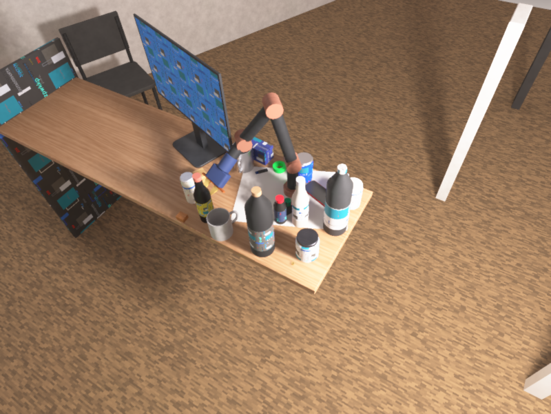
Q: distance from camera to the jar at pixel (307, 245)? (Unit: cm) Number only.
A: 130
Q: What is the distance between the camera and the monitor at pixel (189, 94)? (Unit: cm) Number only.
A: 153
Q: Tell me how far it is between the monitor at pixel (189, 94) and the bottle at pixel (299, 204). (Unit: cm) Number only.
A: 62
Q: Depth of the bottle at pixel (299, 204) from the viewer? (Unit: cm) Number only.
A: 137
